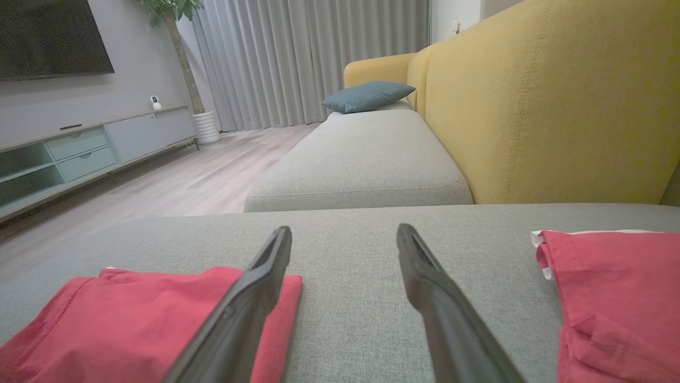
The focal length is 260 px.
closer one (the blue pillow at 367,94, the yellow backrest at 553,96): The yellow backrest.
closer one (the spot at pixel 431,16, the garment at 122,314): The garment at 122,314.
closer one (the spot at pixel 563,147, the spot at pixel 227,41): The spot at pixel 563,147.
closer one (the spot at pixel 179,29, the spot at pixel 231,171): The spot at pixel 231,171.
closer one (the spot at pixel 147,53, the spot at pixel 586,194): The spot at pixel 586,194.
